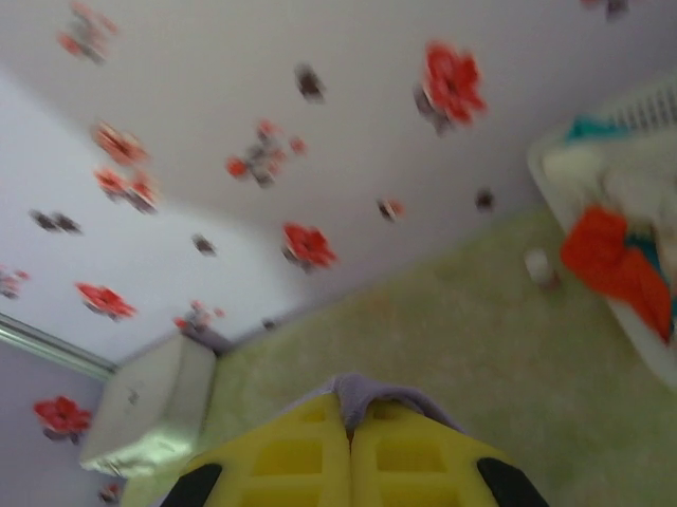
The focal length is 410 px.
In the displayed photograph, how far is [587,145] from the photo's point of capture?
18.71 inches

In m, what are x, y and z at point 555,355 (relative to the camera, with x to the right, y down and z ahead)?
(0.246, 0.116, 0.469)

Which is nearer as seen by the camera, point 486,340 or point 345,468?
point 345,468

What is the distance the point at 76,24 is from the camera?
1.512 ft

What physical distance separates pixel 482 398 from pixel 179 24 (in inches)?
22.06

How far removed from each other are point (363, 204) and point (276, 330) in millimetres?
342

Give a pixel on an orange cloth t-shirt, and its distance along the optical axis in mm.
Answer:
(614, 259), 362 mm

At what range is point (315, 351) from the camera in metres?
0.709

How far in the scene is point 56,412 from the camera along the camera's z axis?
0.837 m

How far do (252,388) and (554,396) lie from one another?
510mm

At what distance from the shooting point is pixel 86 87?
50.8 cm

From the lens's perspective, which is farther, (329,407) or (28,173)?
(28,173)

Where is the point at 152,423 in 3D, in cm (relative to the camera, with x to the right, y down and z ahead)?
(-32.9, 29.5, 71.2)

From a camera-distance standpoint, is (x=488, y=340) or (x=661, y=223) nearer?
(x=661, y=223)

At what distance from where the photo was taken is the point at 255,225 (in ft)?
2.186

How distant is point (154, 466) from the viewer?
0.751m

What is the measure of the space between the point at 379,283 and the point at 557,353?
311mm

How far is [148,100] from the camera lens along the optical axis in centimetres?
52.2
